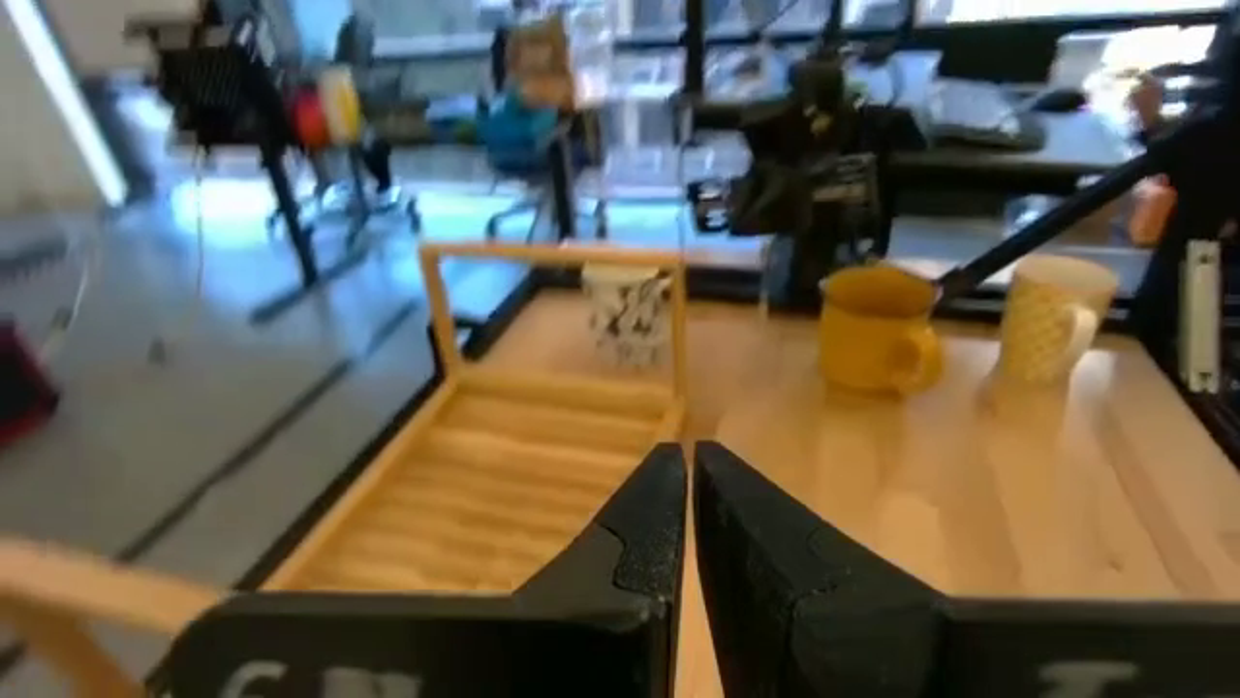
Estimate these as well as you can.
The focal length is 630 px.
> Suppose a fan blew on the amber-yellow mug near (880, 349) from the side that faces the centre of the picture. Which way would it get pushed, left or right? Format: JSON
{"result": "right"}
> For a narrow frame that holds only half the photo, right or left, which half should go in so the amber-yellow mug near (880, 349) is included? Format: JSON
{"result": "right"}
